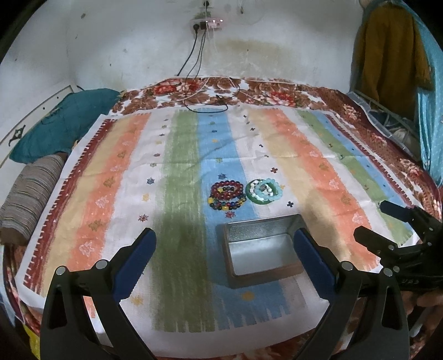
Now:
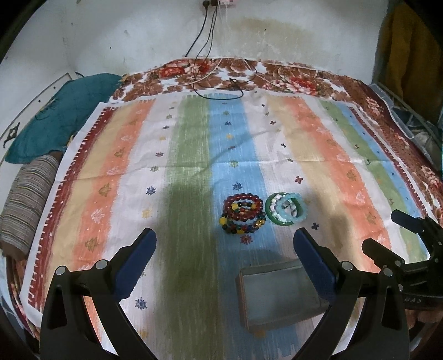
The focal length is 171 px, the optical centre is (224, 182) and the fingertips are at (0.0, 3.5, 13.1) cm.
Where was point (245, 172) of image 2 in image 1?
[228, 166]
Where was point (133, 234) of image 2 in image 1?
[133, 214]
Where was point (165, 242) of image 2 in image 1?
[161, 218]
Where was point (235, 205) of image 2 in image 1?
[220, 189]
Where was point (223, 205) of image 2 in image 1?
[210, 190]
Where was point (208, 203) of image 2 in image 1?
[198, 189]
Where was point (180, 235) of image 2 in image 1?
[174, 212]
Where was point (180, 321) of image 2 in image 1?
[173, 284]
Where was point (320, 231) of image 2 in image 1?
[295, 207]
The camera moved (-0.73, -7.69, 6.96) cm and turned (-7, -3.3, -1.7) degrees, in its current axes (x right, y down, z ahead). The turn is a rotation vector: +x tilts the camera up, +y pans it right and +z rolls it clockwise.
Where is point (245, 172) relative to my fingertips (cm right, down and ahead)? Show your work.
In image 1: (228, 166)
Lens distortion: small
With the camera's turn undone = (228, 166) rotated by (7, 3.3, 1.7) degrees = (239, 145)
Disparity in y = 145 - 172 = -27 px
Pixels from centre = 145 - 182 = -37 px
Depth = (focal length * move down - pixels from centre * move ahead) / disparity = (171 * (-7.69) - (-37) * 6.96) / (-27) = (-1314.99 - (-257.52)) / (-27) = -1057.47 / (-27) = 39.2 cm
Right of the camera = (x - centre x) * depth / focal length = (245 - 224) * 39.2 / 171 = 4.8 cm
Down from the camera = (y - centre y) * depth / focal length = (172 - 182) * 39.2 / 171 = -2.3 cm
From the fingertips = (right, down, depth) - fingertips = (4.8, -2.3, 39.2) - (0.0, 3.5, 13.1) = (4.8, -5.8, 26.1) cm
Is that point where the fingertips would close? no
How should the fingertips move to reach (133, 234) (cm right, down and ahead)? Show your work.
In image 1: (133, 214)
Lens distortion: too large to triangulate
Depth by eye: about 27.8 cm
Right of the camera: about -17.3 cm
Down from the camera: about 9.9 cm
From the fingertips = (right, down, depth) - fingertips = (-17.3, 9.9, 27.8) - (0.0, 3.5, 13.1) = (-17.3, 6.4, 14.7) cm
Is that point where the fingertips would close? no
